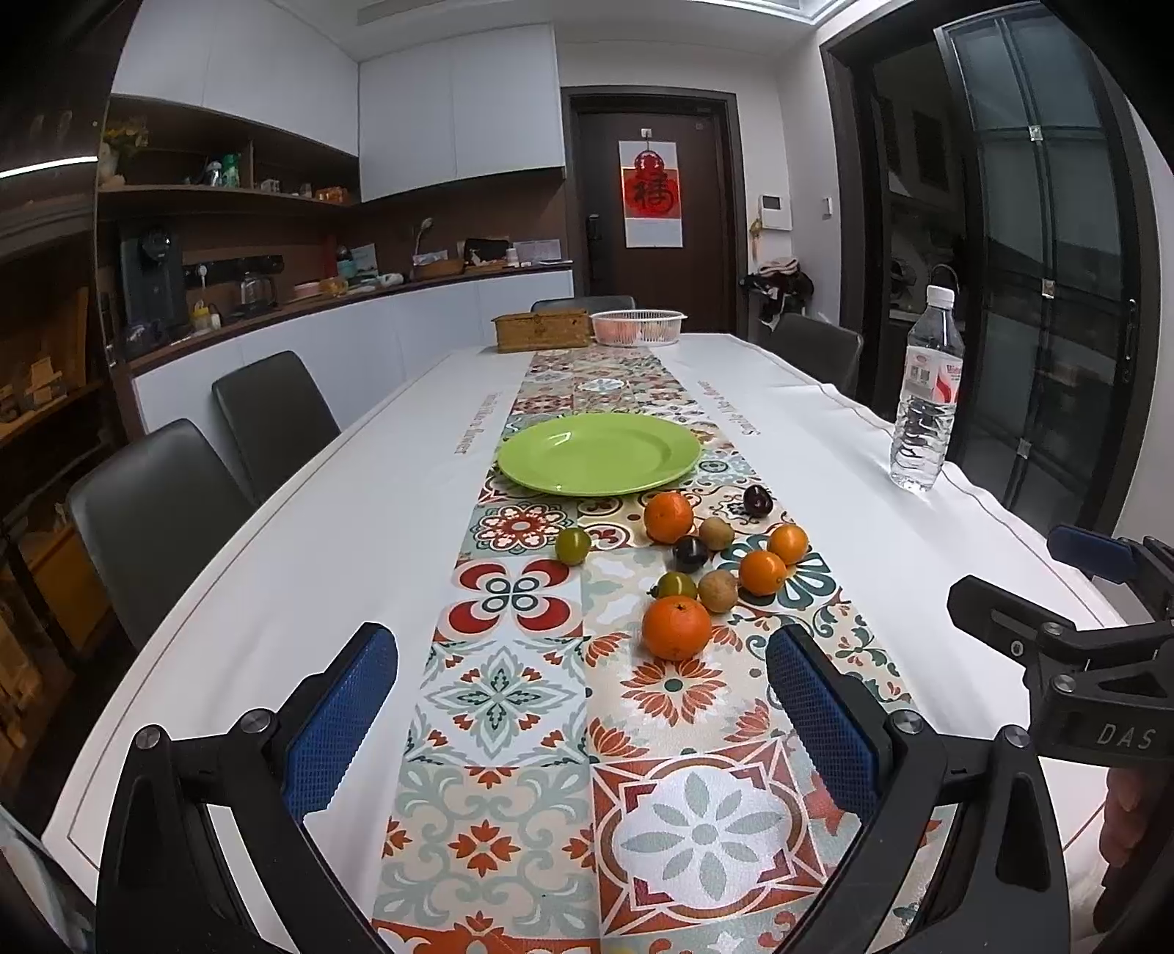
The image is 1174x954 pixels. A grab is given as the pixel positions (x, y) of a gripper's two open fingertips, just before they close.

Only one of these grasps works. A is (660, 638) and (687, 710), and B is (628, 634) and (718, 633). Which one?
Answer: B

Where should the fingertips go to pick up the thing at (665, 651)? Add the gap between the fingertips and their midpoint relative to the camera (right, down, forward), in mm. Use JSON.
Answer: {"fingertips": [[618, 647], [729, 637]], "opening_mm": 68, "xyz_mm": [55, 86, 255]}

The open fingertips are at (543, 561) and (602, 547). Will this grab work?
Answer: Yes

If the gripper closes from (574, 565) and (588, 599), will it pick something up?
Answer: No

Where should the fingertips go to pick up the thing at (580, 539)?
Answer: [[543, 559], [604, 553]]

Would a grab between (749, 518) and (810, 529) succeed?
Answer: No

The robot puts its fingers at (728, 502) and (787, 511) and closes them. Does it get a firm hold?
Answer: Yes

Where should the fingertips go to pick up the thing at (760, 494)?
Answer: [[732, 517], [781, 504]]

